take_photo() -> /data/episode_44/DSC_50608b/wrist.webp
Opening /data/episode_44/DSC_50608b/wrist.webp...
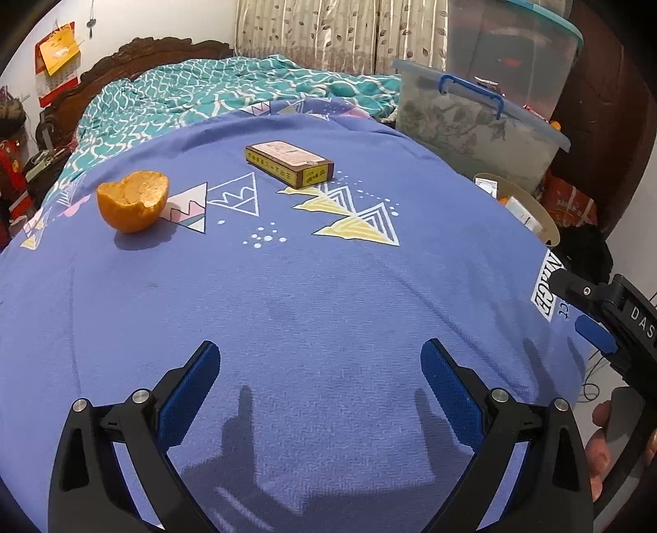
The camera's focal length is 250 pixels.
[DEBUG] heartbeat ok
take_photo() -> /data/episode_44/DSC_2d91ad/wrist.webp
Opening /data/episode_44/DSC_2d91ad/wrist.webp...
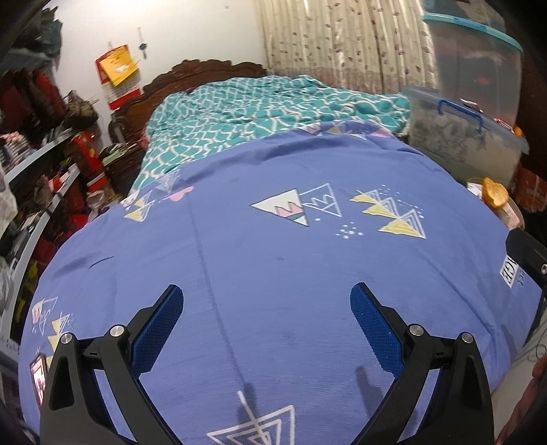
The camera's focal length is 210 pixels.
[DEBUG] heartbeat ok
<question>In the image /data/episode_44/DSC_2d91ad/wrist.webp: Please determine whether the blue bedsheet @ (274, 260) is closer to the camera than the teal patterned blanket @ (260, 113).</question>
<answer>yes</answer>
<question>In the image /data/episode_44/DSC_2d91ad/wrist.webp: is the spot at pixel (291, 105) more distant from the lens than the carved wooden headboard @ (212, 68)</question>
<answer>no</answer>
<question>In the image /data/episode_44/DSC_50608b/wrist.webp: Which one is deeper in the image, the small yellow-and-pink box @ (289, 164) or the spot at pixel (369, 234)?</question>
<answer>The small yellow-and-pink box @ (289, 164).</answer>
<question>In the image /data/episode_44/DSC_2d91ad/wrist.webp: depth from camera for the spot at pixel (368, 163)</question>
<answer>Close to 16.7 in.</answer>
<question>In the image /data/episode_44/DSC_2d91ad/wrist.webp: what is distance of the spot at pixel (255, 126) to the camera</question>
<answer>Maybe 32.1 in.</answer>
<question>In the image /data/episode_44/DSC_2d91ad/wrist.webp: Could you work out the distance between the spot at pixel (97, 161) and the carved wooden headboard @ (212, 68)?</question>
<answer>Roughly 58.5 in.</answer>
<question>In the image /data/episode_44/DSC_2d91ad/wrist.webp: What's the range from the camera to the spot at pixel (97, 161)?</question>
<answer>The spot at pixel (97, 161) sits about 53.5 in away.</answer>
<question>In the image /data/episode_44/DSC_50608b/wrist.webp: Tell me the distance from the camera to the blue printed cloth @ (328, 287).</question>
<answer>Looks like 7.4 in.</answer>
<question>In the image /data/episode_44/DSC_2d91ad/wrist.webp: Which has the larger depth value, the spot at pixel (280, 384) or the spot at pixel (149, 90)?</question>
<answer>The spot at pixel (149, 90) is the farther one.</answer>
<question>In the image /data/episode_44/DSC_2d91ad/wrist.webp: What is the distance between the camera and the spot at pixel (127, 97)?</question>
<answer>That's 56.8 in.</answer>
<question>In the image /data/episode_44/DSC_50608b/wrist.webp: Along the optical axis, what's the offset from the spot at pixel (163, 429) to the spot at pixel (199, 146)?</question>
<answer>Estimated 12.6 in.</answer>
